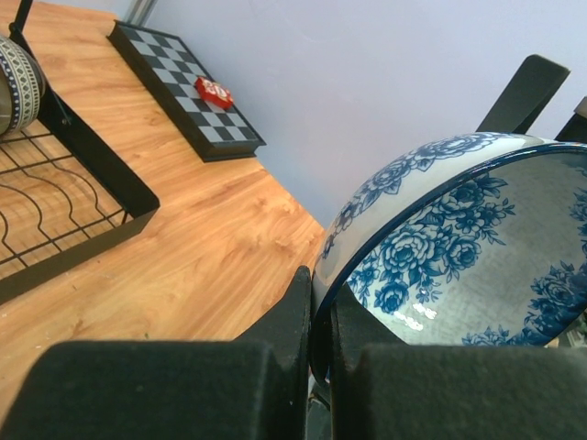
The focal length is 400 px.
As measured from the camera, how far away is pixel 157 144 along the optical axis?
0.655 m

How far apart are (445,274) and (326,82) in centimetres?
68.6

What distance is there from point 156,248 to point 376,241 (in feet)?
1.522

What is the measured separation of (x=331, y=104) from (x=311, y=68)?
81 mm

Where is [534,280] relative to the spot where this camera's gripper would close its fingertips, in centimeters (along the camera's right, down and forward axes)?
(8.9, 0.5, 0.7)

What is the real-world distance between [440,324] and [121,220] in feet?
1.417

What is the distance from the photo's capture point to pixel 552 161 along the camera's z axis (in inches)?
4.83

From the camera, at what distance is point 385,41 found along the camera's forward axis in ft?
2.342

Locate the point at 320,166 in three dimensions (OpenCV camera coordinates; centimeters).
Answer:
(5.8, -11.3, 83.7)

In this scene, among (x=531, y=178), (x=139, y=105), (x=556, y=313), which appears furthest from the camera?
(x=139, y=105)

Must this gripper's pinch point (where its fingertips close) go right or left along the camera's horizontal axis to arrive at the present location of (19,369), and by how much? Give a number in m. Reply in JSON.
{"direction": "left", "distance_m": 0.239}

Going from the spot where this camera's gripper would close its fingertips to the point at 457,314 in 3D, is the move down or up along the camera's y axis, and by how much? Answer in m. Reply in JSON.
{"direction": "down", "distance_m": 0.020}

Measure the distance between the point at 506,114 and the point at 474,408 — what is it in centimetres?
20.1

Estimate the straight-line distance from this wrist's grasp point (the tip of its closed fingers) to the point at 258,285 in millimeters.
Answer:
459

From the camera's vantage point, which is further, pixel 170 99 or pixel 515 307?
pixel 170 99

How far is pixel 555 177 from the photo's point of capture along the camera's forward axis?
5.06 inches

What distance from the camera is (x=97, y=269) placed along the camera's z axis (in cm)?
44.8

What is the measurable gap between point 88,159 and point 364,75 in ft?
1.641

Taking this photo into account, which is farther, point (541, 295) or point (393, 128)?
point (393, 128)

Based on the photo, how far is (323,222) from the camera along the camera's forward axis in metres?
0.874

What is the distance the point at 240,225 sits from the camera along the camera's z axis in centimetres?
65.9

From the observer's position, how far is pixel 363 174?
808 millimetres

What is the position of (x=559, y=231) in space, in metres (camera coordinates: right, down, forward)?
(0.103, 0.004, 0.145)

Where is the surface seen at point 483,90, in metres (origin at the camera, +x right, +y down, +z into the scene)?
(0.336, -0.230, 0.676)

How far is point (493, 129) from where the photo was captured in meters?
0.194

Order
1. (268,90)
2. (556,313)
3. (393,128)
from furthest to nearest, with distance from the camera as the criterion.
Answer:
1. (268,90)
2. (393,128)
3. (556,313)

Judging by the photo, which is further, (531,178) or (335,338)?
(531,178)
